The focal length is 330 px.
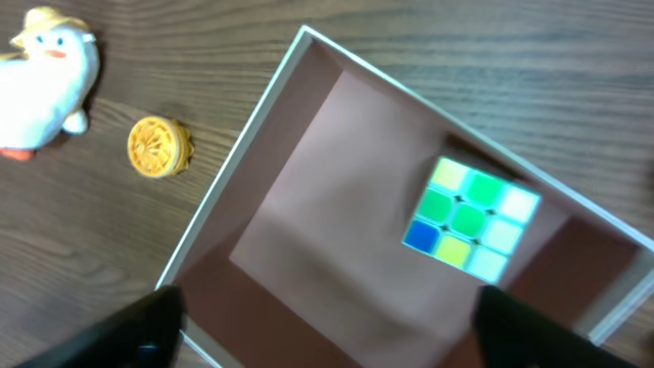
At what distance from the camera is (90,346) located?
0.060m

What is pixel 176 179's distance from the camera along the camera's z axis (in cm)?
30.2

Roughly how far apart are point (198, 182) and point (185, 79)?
9.1 cm

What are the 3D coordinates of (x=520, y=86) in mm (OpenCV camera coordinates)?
(132, -65, 222)

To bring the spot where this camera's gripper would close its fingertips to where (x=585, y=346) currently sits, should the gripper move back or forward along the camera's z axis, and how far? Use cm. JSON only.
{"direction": "back", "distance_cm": 3.4}

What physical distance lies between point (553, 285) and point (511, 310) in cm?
13.8

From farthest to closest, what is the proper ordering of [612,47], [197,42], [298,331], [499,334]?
[197,42] → [298,331] → [612,47] → [499,334]

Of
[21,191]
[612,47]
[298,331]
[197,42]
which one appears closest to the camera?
[612,47]

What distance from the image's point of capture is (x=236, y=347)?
21.1 cm

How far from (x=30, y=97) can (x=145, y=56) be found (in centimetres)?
9.8

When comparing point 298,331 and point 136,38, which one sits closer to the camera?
point 298,331

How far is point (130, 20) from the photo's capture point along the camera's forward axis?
0.300m

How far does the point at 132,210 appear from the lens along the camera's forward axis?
0.319m

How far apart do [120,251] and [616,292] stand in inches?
14.91

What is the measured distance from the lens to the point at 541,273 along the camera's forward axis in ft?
0.671

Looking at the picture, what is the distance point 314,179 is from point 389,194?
6.1 centimetres

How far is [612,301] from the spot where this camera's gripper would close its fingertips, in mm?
131

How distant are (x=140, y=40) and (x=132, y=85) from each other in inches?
1.62

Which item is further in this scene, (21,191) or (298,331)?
(21,191)

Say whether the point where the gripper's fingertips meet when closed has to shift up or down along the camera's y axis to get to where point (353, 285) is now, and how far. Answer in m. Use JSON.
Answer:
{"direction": "down", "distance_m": 0.048}

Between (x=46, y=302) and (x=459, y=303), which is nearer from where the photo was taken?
(x=459, y=303)

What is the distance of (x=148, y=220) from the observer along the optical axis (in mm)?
315

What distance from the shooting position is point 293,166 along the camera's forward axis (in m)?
0.270

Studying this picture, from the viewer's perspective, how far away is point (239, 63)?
27.5cm

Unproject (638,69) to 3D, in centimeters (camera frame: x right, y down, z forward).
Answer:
(19.4, -7.0, 20.4)

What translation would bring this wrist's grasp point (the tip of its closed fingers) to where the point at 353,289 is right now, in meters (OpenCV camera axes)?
(0.023, 0.051, 0.171)

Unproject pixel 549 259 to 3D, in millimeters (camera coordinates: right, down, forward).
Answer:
(143, 48, 208)
